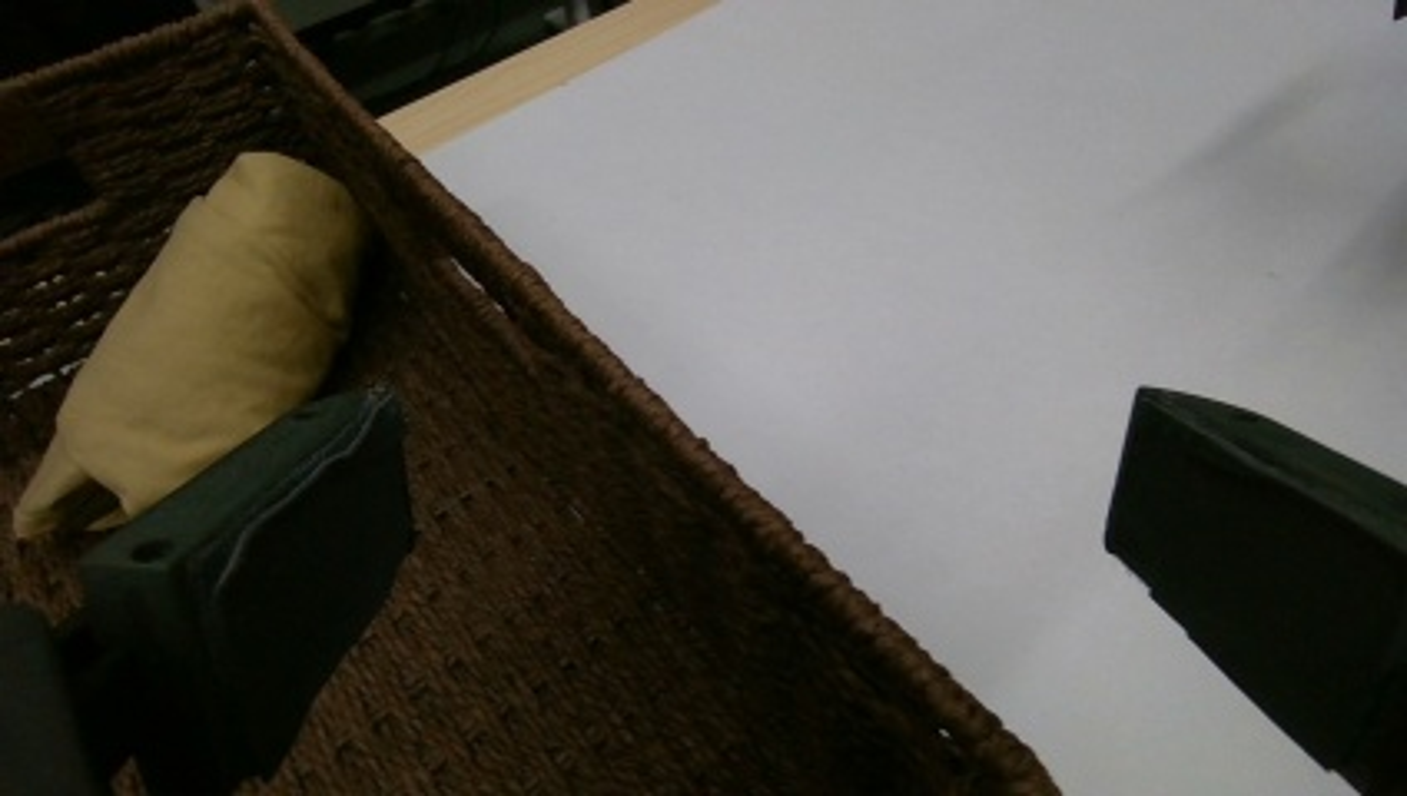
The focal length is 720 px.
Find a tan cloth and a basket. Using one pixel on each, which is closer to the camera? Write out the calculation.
Tan cloth: pixel (227, 330), depth ≈ 26.2 cm
Basket: pixel (622, 645), depth ≈ 23.1 cm
Comparison: 23.1 < 26.2
Answer: basket
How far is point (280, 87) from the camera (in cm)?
31.2
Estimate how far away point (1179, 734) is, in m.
0.208
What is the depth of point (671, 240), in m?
0.359
